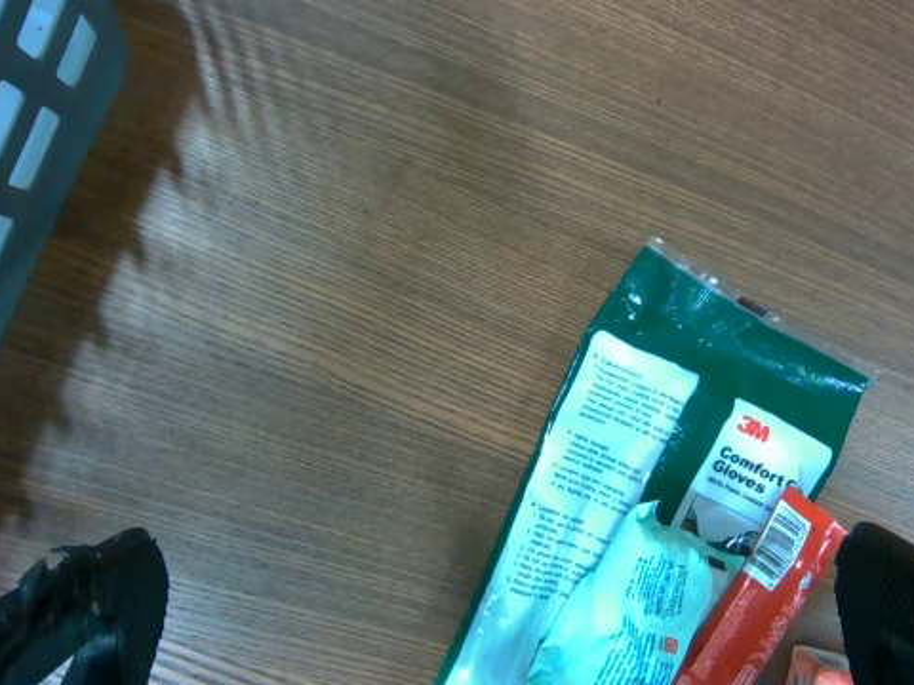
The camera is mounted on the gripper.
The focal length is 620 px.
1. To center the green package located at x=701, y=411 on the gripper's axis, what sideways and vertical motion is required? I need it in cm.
8.2 to the right, 7.4 down
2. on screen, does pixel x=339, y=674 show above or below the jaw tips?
below
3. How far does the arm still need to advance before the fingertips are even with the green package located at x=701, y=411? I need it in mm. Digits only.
160
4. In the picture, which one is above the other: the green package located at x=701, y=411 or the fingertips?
the green package located at x=701, y=411
